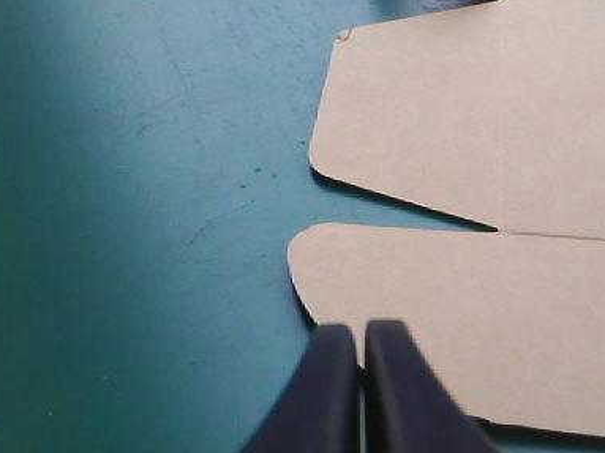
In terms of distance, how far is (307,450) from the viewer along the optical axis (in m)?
0.08

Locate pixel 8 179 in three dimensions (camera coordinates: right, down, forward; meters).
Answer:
(-0.155, -0.026, 0.426)

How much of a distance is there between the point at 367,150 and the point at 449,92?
0.221ft

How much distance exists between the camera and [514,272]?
344 millimetres

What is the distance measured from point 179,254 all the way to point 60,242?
0.198ft

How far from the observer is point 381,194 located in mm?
387

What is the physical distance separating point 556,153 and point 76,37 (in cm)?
31.9

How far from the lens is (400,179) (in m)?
0.39

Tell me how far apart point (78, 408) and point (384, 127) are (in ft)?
0.69

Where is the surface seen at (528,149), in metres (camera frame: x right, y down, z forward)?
(0.117, -0.040, 0.399)

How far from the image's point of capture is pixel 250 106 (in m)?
0.45

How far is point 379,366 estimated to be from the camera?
10.1 centimetres

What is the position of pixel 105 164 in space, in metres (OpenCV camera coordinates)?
(-0.106, -0.033, 0.426)

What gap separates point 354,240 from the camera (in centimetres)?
36.7

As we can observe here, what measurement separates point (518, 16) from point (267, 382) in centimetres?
30.0

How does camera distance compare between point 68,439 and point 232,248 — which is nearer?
point 68,439

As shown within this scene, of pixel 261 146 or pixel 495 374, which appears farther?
pixel 261 146

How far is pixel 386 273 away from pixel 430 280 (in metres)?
0.02

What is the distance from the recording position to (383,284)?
0.35 meters

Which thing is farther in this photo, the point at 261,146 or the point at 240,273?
the point at 261,146

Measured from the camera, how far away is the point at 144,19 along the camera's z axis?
0.53 metres

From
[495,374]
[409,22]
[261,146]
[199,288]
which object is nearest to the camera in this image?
[495,374]

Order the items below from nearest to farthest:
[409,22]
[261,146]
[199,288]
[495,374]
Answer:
1. [495,374]
2. [199,288]
3. [261,146]
4. [409,22]
